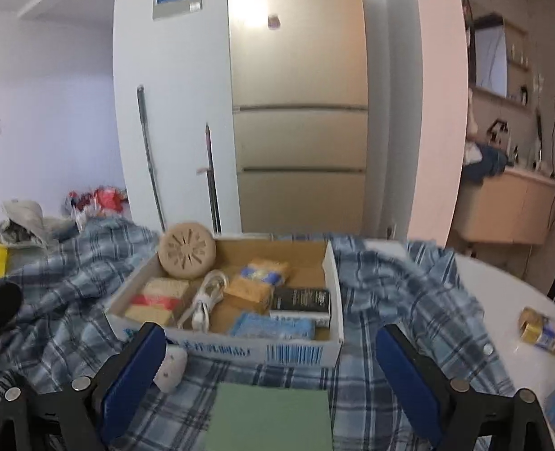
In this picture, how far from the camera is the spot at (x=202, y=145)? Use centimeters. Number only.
156.5
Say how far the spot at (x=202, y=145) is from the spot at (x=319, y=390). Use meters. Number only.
1.570
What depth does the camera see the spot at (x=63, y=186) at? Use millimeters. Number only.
2290
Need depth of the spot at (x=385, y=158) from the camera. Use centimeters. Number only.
151.4
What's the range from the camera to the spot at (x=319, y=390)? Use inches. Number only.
8.1
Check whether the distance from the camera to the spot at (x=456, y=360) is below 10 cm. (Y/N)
N
